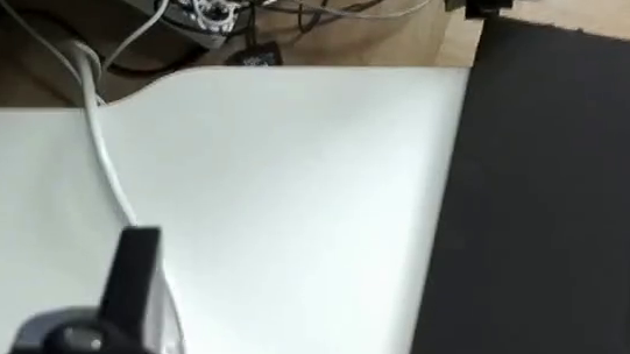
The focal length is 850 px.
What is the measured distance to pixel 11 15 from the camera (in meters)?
1.399

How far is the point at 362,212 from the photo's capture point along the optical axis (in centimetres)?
61.6

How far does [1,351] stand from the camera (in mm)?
623

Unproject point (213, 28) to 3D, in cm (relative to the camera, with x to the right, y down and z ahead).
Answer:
(-16.5, -24.0, 136.5)

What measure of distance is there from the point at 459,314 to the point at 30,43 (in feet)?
3.456

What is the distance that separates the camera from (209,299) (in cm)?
62.0

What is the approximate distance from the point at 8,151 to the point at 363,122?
25.7cm

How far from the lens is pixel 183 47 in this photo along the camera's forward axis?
1443mm

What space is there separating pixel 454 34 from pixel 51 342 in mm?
1426

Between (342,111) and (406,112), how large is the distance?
0.045 m

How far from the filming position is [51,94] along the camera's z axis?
1445 millimetres

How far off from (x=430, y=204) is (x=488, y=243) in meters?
0.049

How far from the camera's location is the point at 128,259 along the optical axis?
0.140 meters

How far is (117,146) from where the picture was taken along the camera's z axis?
1.989 ft

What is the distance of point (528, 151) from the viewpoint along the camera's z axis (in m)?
0.609

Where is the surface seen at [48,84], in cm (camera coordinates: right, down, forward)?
(-46.2, -16.1, 144.2)

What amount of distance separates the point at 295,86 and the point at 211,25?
79.0 cm

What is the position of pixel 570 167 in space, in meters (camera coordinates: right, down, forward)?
(0.175, -0.007, 0.610)
